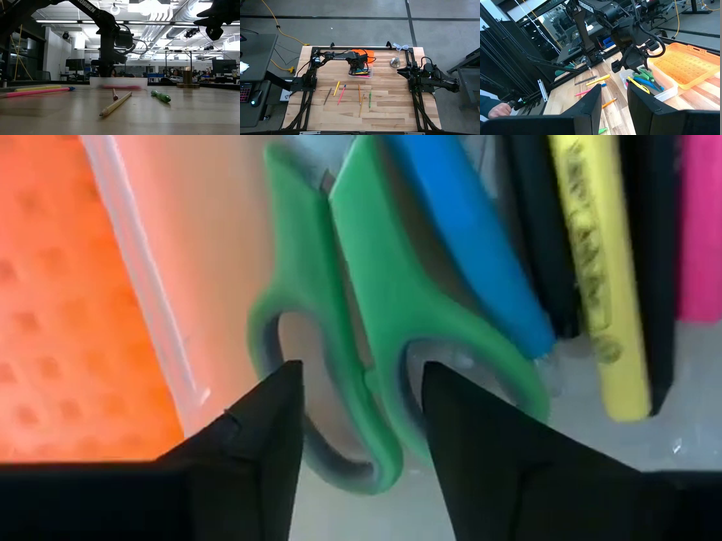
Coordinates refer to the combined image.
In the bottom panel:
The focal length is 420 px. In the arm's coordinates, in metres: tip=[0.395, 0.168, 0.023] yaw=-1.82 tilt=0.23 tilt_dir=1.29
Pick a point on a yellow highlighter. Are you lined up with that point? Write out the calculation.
Yellow highlighter: at (589, 229)
Spot straight below the gripper: (371, 384)
Error right in the picture ≈ 0.043 m
Error up in the picture ≈ 0.041 m
Picture right, in the arm's axes = (cos(yaw), sin(yaw)) = (cos(-1.82), sin(-1.82)) = (-0.247, -0.969)
Picture up, in the arm's axes = (-sin(yaw), cos(yaw)) = (0.969, -0.247)
Move = error right * picture right + error up * picture up = 0.043 * (-0.247, -0.969) + 0.041 * (0.969, -0.247) = (0.029, -0.052) m
Target = tip + move = (0.395, 0.168) + (0.029, -0.052) = (0.424, 0.116) m
Length of the move = sqrt(0.029^2 + (-0.052)^2) = 0.060 m
Lined up (within 0.02 m)? 0.060 >= 0.02, so no
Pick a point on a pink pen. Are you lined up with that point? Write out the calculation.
Pink pen: at (708, 191)
Spot straight below the gripper: (371, 384)
Error right in the picture ≈ 0.066 m
Error up in the picture ≈ 0.048 m
Picture right, in the arm's axes = (cos(yaw), sin(yaw)) = (cos(-1.82), sin(-1.82)) = (-0.247, -0.969)
Picture up, in the arm's axes = (-sin(yaw), cos(yaw)) = (0.969, -0.247)
Move = error right * picture right + error up * picture up = 0.066 * (-0.247, -0.969) + 0.048 * (0.969, -0.247) = (0.030, -0.076) m
Target = tip + move = (0.395, 0.168) + (0.030, -0.076) = (0.425, 0.092) m
Length of the move = sqrt(0.030^2 + (-0.076)^2) = 0.082 m
Lined up (within 0.02 m)? 0.082 >= 0.02, so no
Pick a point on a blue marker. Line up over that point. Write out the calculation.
Blue marker: at (453, 217)
Spot straight below the gripper: (371, 384)
Error right in the picture ≈ 0.017 m
Error up in the picture ≈ 0.043 m
Picture right, in the arm's axes = (cos(yaw), sin(yaw)) = (cos(-1.82), sin(-1.82)) = (-0.247, -0.969)
Picture up, in the arm's axes = (-sin(yaw), cos(yaw)) = (0.969, -0.247)
Move = error right * picture right + error up * picture up = 0.017 * (-0.247, -0.969) + 0.043 * (0.969, -0.247) = (0.037, -0.027) m
Target = tip + move = (0.395, 0.168) + (0.037, -0.027) = (0.432, 0.141) m
Length of the move = sqrt(0.037^2 + (-0.027)^2) = 0.046 m
Already lined up (within 0.02 m)? 0.046 >= 0.02, so no
